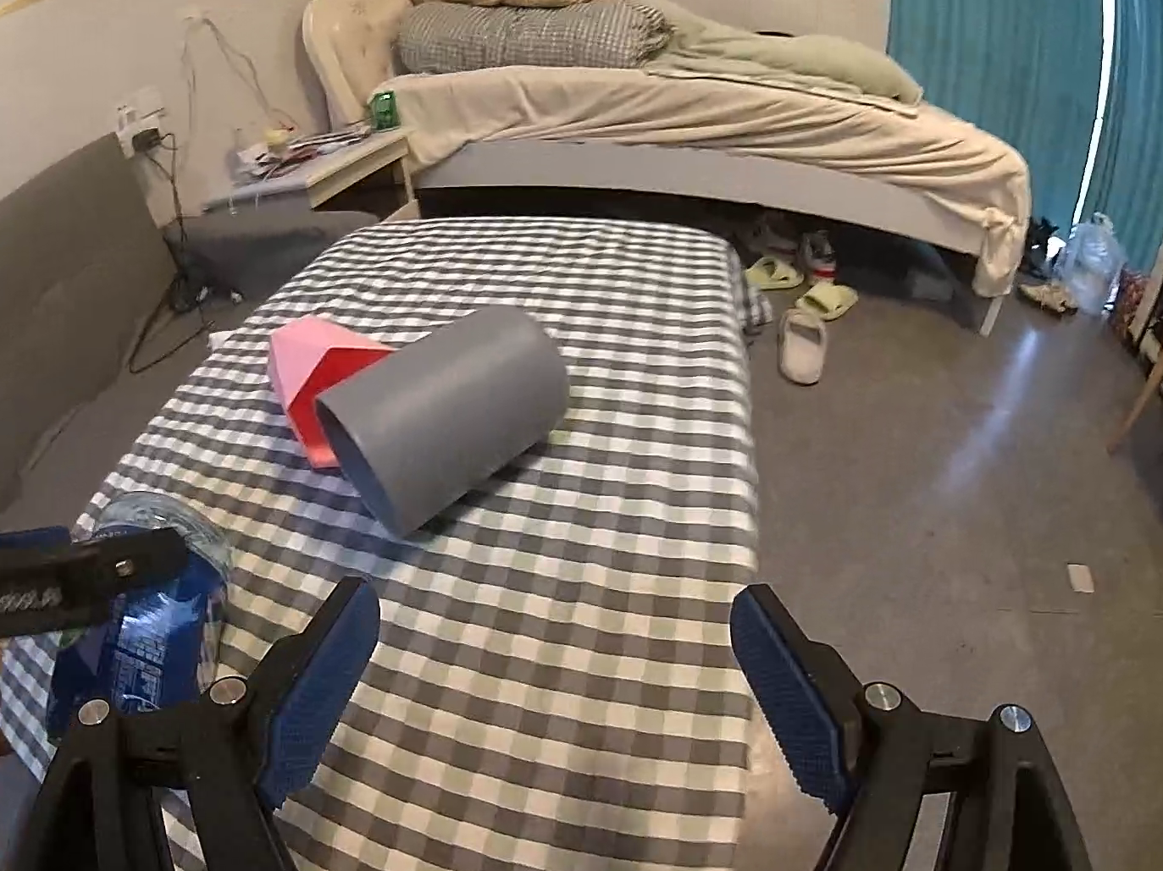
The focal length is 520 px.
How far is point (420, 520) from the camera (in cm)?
20.6
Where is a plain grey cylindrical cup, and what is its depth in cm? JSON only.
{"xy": [444, 420], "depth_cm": 19.8}
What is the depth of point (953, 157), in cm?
90.5
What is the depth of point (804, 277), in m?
1.373
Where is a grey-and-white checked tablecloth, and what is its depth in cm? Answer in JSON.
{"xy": [558, 723], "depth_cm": 16.4}
